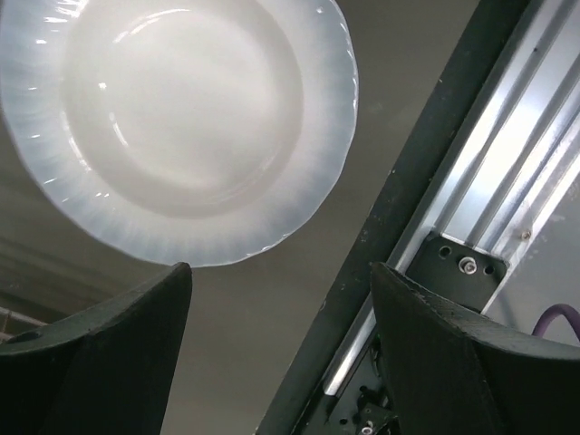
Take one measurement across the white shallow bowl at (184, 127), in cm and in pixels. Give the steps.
True size ≈ 20.6 cm
Opposite edges: (11, 133), (352, 133)
Size in the image = 352 - 11 = 341 px
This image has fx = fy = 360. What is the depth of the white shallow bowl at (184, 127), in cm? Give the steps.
Depth = focal length · true size / size in the image = 360 · 20.6 / 341 = 21.7 cm
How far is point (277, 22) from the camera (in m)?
0.205
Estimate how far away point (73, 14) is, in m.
0.199
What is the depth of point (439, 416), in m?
0.083
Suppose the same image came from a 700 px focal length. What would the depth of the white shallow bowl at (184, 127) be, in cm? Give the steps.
Depth = focal length · true size / size in the image = 700 · 20.6 / 341 = 42.3 cm
